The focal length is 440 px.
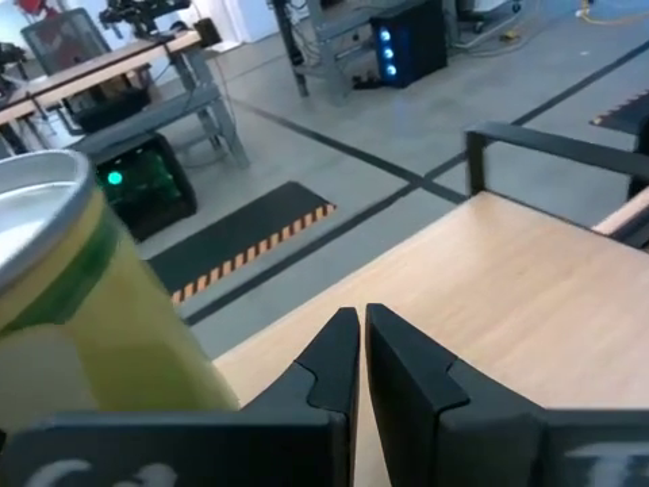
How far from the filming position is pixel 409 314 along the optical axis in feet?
0.51

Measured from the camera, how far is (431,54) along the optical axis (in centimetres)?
316.3

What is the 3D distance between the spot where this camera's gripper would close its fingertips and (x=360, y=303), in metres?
0.06

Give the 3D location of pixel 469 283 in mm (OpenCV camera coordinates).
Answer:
(52, 14, 158)

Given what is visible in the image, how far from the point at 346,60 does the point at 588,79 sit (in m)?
1.67

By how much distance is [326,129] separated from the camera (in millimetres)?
2952

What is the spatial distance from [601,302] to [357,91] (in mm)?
3430

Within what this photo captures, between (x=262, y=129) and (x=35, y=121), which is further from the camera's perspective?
(x=262, y=129)

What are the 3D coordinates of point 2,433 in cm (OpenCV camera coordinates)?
(-5.2, 3.0, 6.8)

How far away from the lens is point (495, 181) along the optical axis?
6.372ft

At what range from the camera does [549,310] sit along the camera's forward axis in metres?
0.14

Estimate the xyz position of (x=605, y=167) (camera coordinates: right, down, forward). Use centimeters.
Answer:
(9.0, -2.4, 14.0)

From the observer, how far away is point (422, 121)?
2638 millimetres

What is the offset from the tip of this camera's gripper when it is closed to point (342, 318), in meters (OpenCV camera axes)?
(-0.005, -0.004, -0.015)

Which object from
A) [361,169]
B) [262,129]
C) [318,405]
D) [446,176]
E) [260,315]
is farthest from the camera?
[262,129]

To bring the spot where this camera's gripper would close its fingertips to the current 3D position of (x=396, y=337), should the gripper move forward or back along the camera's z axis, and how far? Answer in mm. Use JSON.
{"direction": "back", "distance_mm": 25}

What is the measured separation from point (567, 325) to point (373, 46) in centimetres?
350.2

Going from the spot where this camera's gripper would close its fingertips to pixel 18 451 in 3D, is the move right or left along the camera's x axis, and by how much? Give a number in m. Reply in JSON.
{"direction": "left", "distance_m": 0.034}

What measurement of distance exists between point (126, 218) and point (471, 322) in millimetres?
2470

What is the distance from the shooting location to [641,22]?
2921mm

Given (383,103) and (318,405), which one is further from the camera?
(383,103)

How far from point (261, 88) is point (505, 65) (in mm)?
2153

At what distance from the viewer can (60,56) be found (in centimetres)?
283.1

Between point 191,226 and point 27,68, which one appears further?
point 27,68

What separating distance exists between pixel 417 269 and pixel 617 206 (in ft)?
5.81

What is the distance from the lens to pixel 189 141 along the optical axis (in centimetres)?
301.1

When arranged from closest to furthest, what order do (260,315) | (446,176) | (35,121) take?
1. (260,315)
2. (446,176)
3. (35,121)
